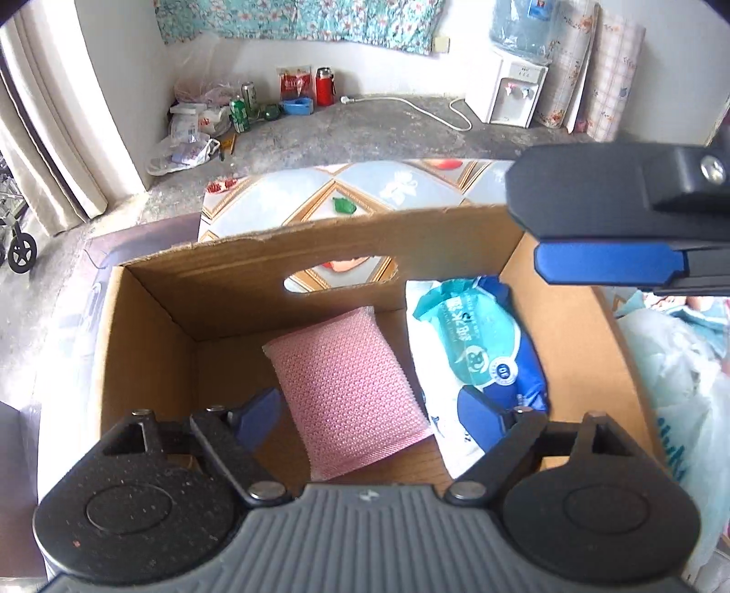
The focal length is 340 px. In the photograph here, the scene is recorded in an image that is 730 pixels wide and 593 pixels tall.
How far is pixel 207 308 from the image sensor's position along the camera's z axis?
9.51 inches

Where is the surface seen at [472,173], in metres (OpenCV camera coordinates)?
(0.139, -0.186, 0.415)

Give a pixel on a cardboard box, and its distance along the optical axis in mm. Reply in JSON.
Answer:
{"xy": [219, 283], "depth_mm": 225}

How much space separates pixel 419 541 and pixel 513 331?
0.212 meters

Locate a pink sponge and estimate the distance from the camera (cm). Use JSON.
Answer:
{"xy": [351, 392], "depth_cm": 23.5}

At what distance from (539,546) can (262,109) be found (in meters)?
1.697

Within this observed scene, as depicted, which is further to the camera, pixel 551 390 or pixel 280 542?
pixel 551 390

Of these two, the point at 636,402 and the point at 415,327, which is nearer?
the point at 636,402

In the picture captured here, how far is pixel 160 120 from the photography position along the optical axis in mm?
1099

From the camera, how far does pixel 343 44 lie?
3.905ft

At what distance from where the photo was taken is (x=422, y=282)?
0.861 feet

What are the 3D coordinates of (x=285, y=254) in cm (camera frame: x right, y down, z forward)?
(-5.5, -3.8, 21.9)

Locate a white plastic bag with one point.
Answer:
[675, 379]

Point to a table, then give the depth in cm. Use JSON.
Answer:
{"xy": [283, 201], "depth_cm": 37.7}

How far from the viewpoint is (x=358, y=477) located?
0.220 metres

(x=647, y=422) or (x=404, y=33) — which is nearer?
(x=647, y=422)

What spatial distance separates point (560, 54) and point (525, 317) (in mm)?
1680

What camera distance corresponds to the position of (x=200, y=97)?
1173 millimetres

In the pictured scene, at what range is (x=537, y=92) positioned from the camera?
1.196m

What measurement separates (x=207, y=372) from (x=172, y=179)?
4.002 feet

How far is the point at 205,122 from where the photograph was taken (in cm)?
116.3
